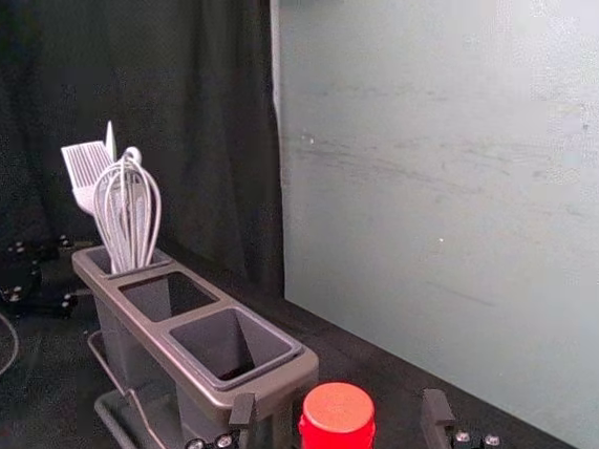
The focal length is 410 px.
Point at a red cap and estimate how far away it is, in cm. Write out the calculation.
Position in the image: (338, 424)
Opposite edges: (298, 429), (376, 429)
Size in the image = 376 - 298 = 78 px
Actual size ≈ 3.2 cm
Distance from the camera = focal length * actual size / size in the image = 410 * 3.2 / 78 = 16.8 cm
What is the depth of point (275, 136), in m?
0.929
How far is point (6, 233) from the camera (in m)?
0.764
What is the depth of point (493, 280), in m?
0.694
